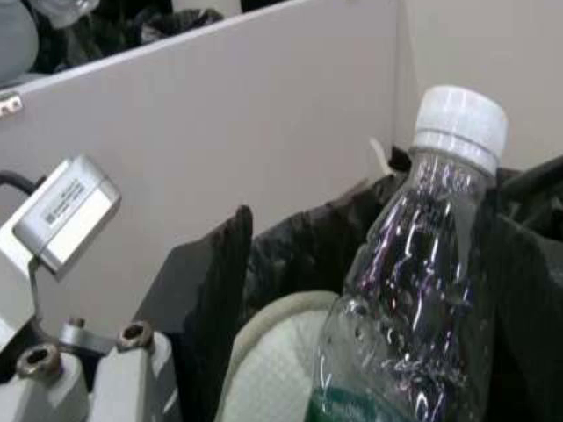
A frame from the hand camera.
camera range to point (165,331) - 0.09 m
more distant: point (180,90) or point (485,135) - point (180,90)
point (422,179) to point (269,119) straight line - 0.80 m
